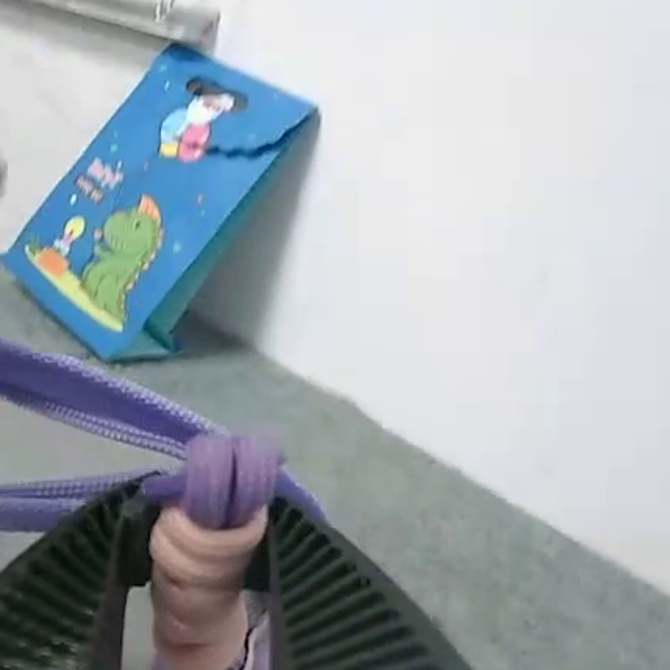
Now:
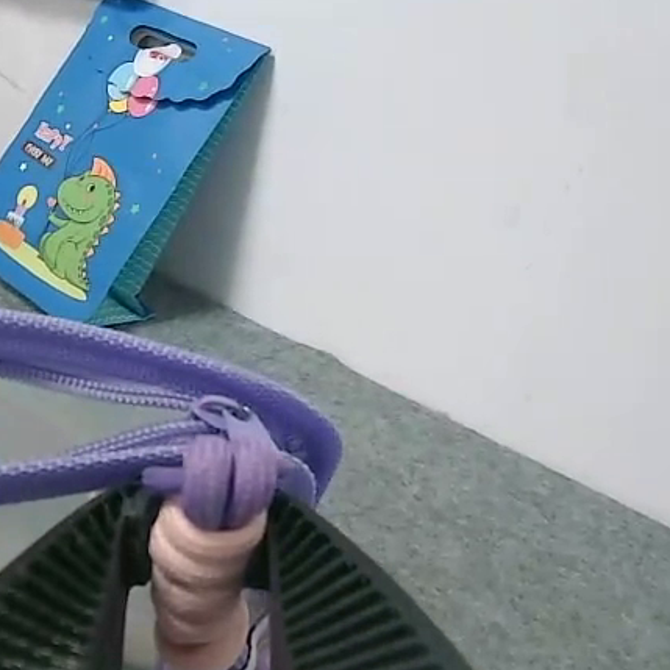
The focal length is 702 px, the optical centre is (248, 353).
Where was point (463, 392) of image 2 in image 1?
[479, 450]
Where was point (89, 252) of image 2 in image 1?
[129, 285]
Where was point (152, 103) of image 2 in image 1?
[201, 150]
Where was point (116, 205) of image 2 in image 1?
[159, 243]
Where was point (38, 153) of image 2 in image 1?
[89, 188]
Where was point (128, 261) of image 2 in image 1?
[165, 297]
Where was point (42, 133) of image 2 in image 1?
[95, 169]
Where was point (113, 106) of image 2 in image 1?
[164, 150]
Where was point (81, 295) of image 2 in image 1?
[118, 326]
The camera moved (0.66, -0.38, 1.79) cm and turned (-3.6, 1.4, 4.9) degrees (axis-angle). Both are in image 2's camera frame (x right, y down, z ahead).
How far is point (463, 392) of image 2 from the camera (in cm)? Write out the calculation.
Same point in image 1: (479, 450)
Lens distortion: small
Without the rotation = (479, 450) rotated by (3.6, -1.4, -4.9) degrees = (464, 386)
Disparity in y = 386 - 392 = -6 px, too small to triangulate
Depth by eye ≈ 50.5 cm
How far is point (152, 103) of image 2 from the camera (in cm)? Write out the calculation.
Same point in image 1: (201, 150)
Lens distortion: small
Without the rotation = (201, 150) rotated by (3.6, -1.4, -4.9) degrees = (163, 106)
Disparity in x = 163 - 152 = 11 px
Pixels from centre = 163 - 248 = -85 px
Depth = (focal length · move right - pixels from centre · move ahead) / disparity = (702 · 0.66 - (-85) · 1.79) / 11 = (463.32 - (-152.15)) / 11 = 615.47 / 11 = 56.0 cm
